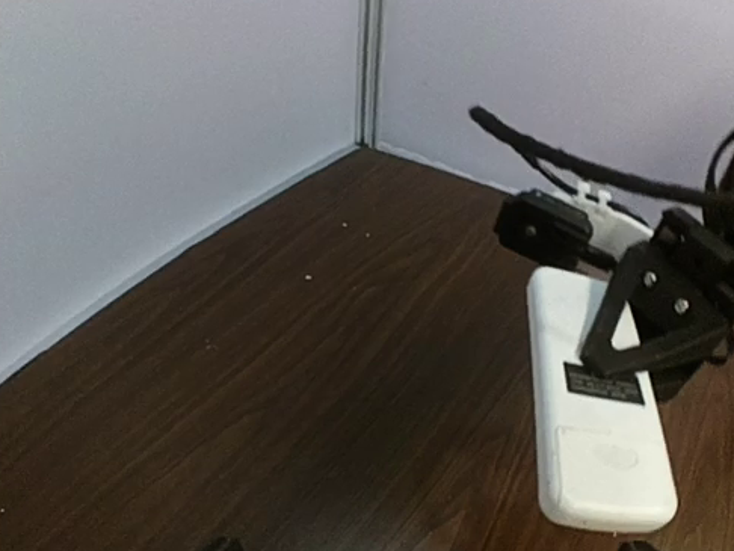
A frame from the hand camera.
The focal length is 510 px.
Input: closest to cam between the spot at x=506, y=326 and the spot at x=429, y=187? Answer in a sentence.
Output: The nearer one is the spot at x=506, y=326.
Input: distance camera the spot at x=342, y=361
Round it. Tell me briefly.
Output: Estimated at 47 centimeters.
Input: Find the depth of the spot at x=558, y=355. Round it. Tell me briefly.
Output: Depth: 20 centimeters.
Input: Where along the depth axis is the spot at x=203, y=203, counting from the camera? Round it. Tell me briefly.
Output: Maybe 65 centimeters.
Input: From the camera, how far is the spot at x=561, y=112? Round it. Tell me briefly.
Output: Roughly 67 centimeters.
